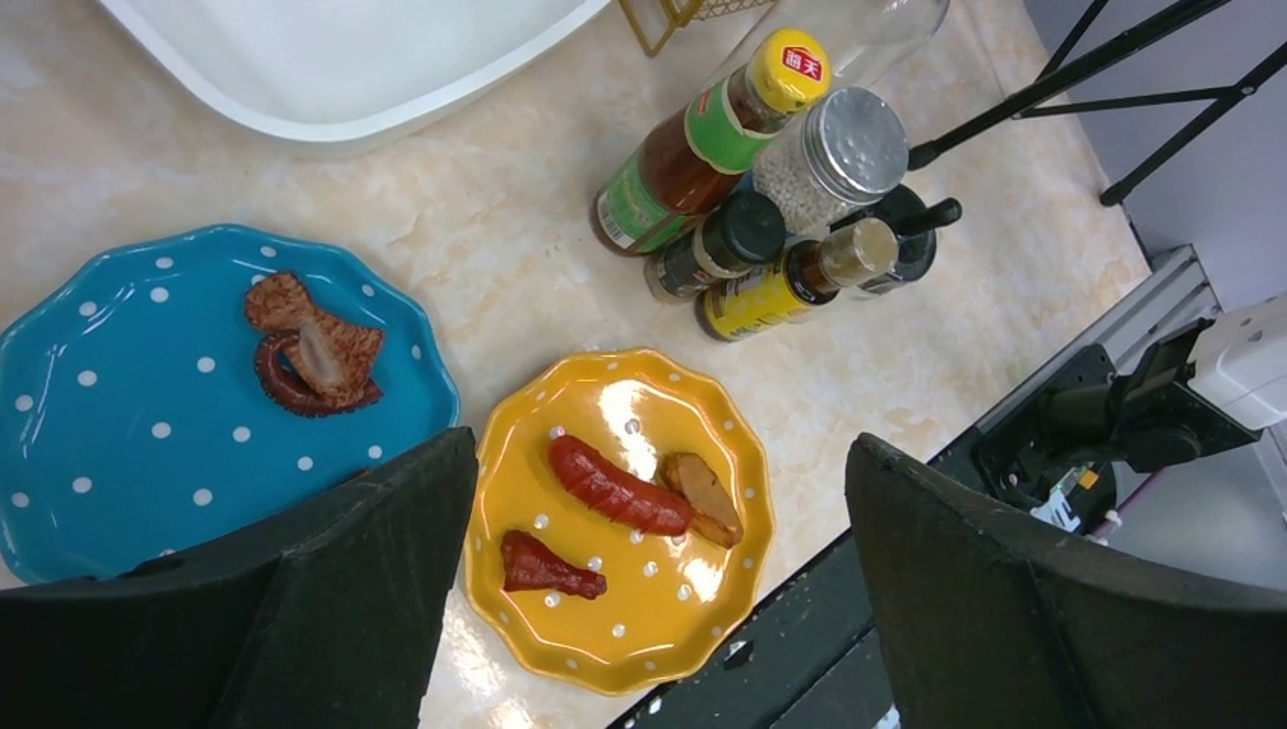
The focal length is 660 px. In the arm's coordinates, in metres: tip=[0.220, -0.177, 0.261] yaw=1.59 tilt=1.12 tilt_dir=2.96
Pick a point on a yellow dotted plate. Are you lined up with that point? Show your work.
Yellow dotted plate: at (644, 609)
Spot straight below the gripper: (487, 482)
Offset right in the picture ≈ 0.096 m
Offset up in the picture ≈ -0.073 m
Picture right, in the arm's axes = (cos(yaw), sin(yaw)) = (cos(1.59), sin(1.59)) = (-0.019, 1.000)
Picture up, in the arm's axes = (-sin(yaw), cos(yaw)) = (-1.000, -0.019)
Move = offset right × picture right + offset up × picture up = 0.096 × (-0.019, 1.000) + (-0.073) × (-1.000, -0.019) = (0.071, 0.097) m
Goal = tip + move = (0.220, -0.177) + (0.071, 0.097) = (0.291, -0.080) m
Length of the move = √(0.071² + 0.097²) = 0.120 m
Lined up (within 0.02 m)? 0.120 ≥ 0.02, so no
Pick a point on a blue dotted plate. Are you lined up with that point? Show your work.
Blue dotted plate: at (138, 427)
Spot straight below the gripper: (487, 482)
Offset right in the picture ≈ -0.165 m
Offset up in the picture ≈ 0.021 m
Picture right, in the arm's axes = (cos(yaw), sin(yaw)) = (cos(1.59), sin(1.59)) = (-0.019, 1.000)
Picture up, in the arm's axes = (-sin(yaw), cos(yaw)) = (-1.000, -0.019)
Move = offset right × picture right + offset up × picture up = -0.165 × (-0.019, 1.000) + 0.021 × (-1.000, -0.019) = (-0.018, -0.165) m
Goal = tip + move = (0.220, -0.177) + (-0.018, -0.165) = (0.202, -0.342) m
Length of the move = √((-0.018)² + (-0.165)²) = 0.166 m
Lined up (within 0.02 m)? 0.166 ≥ 0.02, so no
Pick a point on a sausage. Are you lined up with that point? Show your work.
Sausage: at (615, 486)
Spot straight below the gripper: (487, 482)
Offset right in the picture ≈ 0.065 m
Offset up in the picture ≈ -0.002 m
Picture right, in the arm's axes = (cos(yaw), sin(yaw)) = (cos(1.59), sin(1.59)) = (-0.019, 1.000)
Picture up, in the arm's axes = (-sin(yaw), cos(yaw)) = (-1.000, -0.019)
Move = offset right × picture right + offset up × picture up = 0.065 × (-0.019, 1.000) + (-0.002) × (-1.000, -0.019) = (0.001, 0.065) m
Goal = tip + move = (0.220, -0.177) + (0.001, 0.065) = (0.221, -0.112) m
Length of the move = √(0.001² + 0.065²) = 0.065 m
Lined up (within 0.02 m)? 0.065 ≥ 0.02, so no
